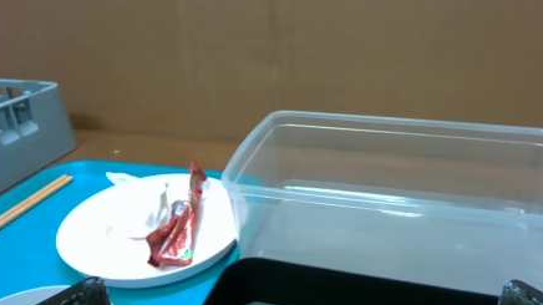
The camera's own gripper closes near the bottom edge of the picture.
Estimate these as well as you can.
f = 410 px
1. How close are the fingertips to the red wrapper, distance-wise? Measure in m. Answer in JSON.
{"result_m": 0.321}
